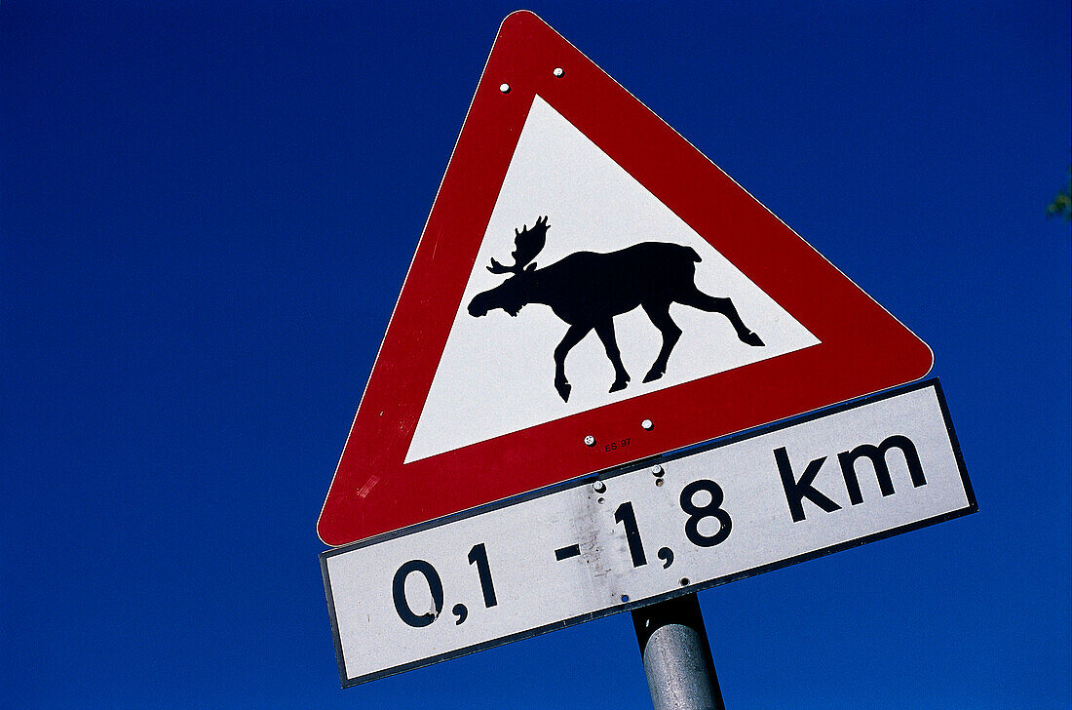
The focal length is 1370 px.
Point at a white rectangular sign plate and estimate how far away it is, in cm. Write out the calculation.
Pixel: (647, 530)
Endpoints: (331, 621), (953, 444)
Span in the image = √((953 - 331)² + (621 - 444)²) = 647 px
Physical span ≈ 85.0 cm
Distance from the camera = focal length · physical span / span in the image = 1370 · 85.0 / 647 = 180.0 cm
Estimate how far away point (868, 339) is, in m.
1.89
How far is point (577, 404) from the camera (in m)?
1.88
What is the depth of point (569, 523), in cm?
180.6
